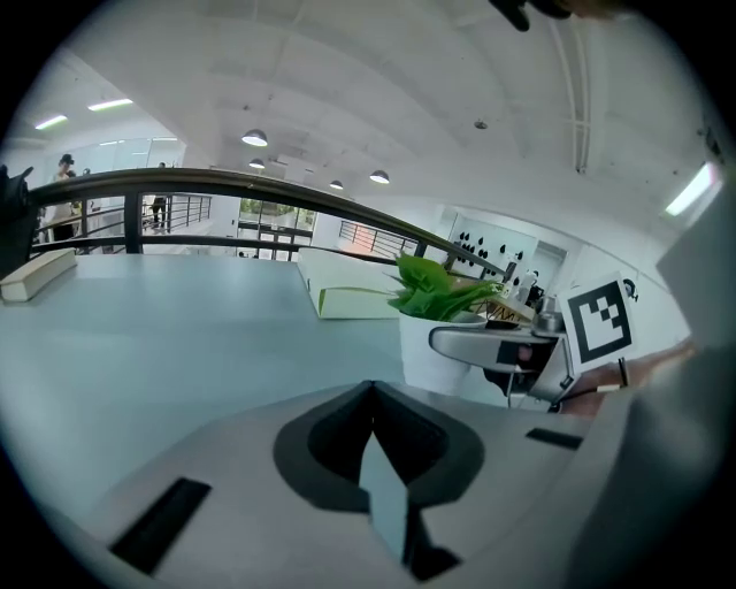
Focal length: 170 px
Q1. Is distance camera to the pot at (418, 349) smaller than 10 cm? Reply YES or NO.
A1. NO.

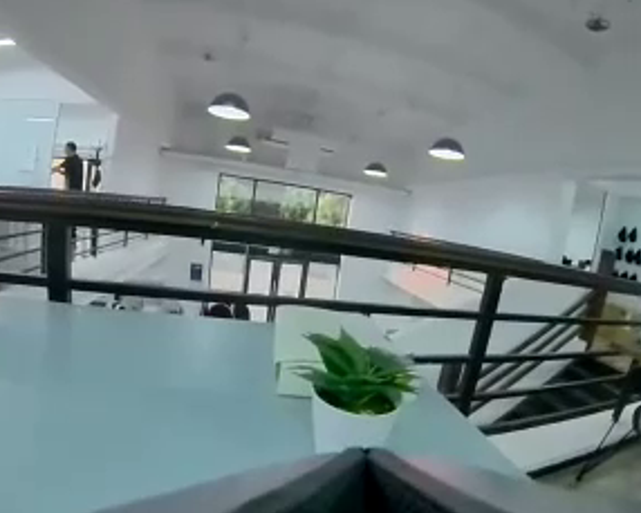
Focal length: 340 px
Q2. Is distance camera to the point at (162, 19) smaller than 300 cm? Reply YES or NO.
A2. NO.

